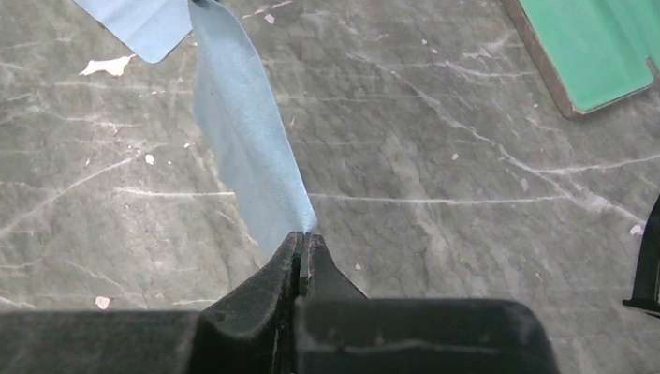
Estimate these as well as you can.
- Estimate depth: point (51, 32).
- around 314mm
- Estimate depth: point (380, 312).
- around 34mm
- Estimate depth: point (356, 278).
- around 287mm
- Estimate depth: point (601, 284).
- around 290mm
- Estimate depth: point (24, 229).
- around 288mm
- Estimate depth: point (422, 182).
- around 300mm
